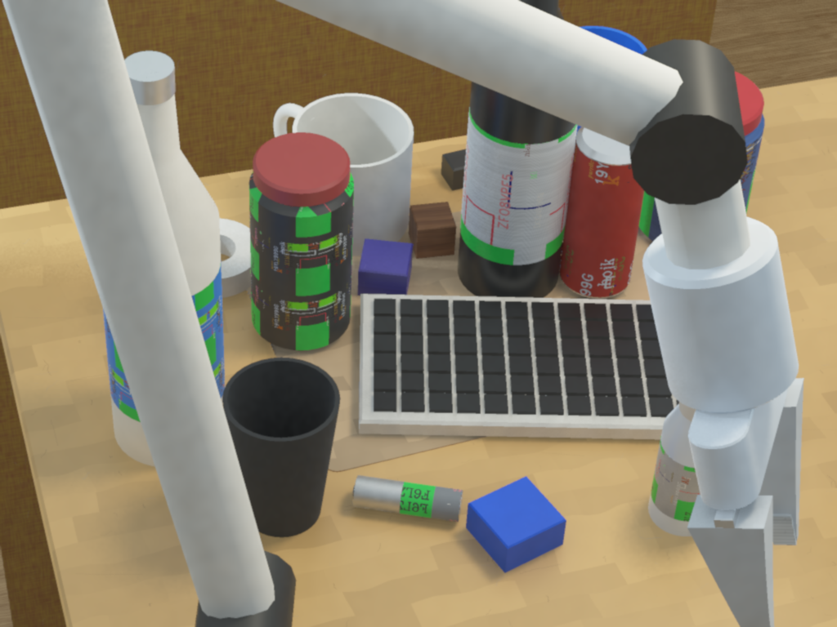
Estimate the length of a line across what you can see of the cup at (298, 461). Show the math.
Actual span ≈ 11.4 cm
Edges: (269, 358), (316, 521)
Span in the image = √((316 − 269)² + (521 − 358)²) = 170 px
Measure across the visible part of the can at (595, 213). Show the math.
Actual span ≈ 5.2 cm
Edges: (567, 210), (639, 219)
Span in the image = √((639 − 567)² + (219 − 210)²) = 73 px
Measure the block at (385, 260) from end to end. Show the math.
Actual span ≈ 4.1 cm
Edges: (382, 294), (388, 240)
Span in the image = √((388 − 382)² + (294 − 240)²) = 54 px
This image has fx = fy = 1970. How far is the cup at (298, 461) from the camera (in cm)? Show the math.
Depth = focal length × actual span / span in the image = 1970 × 11.4 / 170 = 132.1 cm
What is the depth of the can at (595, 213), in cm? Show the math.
Depth = focal length × actual span / span in the image = 1970 × 5.2 / 73 = 140.3 cm
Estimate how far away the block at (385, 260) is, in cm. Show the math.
Depth = focal length × actual span / span in the image = 1970 × 4.1 / 54 = 149.6 cm
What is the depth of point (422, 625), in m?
1.227
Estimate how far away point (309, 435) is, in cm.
120.1
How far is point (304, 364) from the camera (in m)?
1.246
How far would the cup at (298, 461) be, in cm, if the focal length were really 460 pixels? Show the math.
Depth = focal length × actual span / span in the image = 460 × 11.4 / 170 = 30.8 cm
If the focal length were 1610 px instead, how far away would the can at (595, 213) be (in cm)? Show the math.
Depth = focal length × actual span / span in the image = 1610 × 5.2 / 73 = 114.7 cm
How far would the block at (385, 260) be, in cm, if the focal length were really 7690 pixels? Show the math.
Depth = focal length × actual span / span in the image = 7690 × 4.1 / 54 = 583.9 cm
